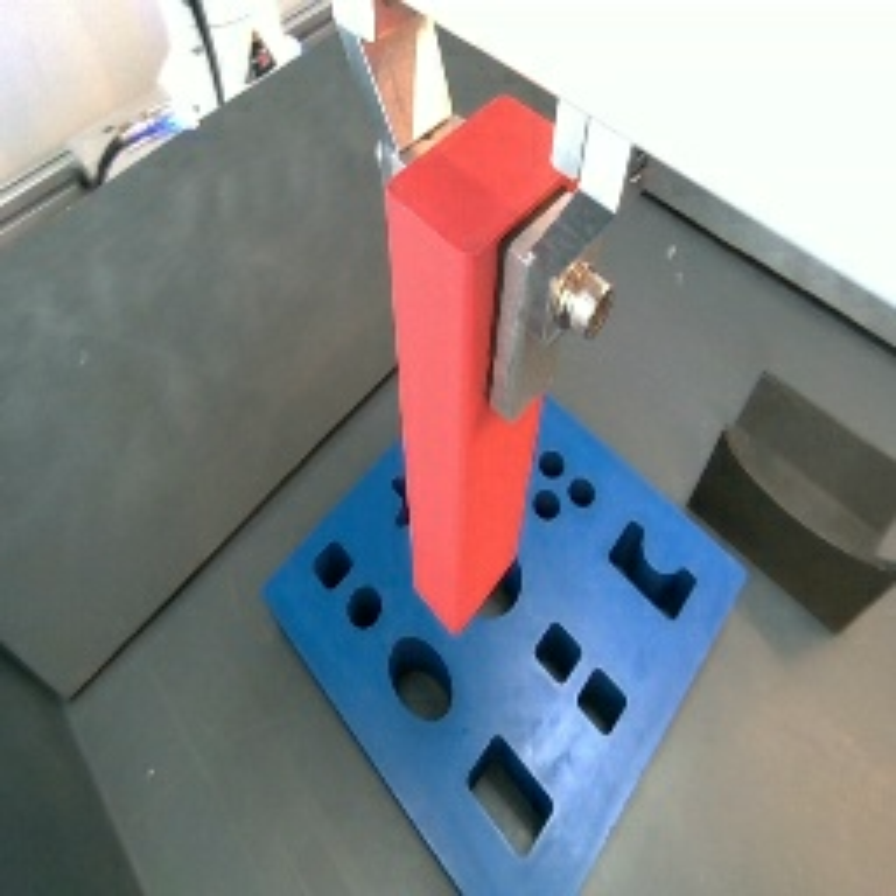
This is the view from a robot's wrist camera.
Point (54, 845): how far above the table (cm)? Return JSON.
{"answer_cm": 4.9}
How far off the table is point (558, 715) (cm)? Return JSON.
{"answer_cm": 5.0}
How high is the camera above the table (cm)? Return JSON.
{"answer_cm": 38.7}
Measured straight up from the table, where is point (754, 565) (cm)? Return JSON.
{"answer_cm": 0.0}
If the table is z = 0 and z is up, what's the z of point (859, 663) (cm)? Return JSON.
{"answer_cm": 0.0}
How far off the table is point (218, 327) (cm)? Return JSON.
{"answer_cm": 10.7}
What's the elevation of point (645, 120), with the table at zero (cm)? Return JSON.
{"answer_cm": 34.3}
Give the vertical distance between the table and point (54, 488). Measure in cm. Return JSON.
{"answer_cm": 10.5}
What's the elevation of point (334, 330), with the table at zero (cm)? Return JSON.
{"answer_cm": 5.6}
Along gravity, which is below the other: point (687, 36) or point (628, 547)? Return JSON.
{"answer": "point (628, 547)"}
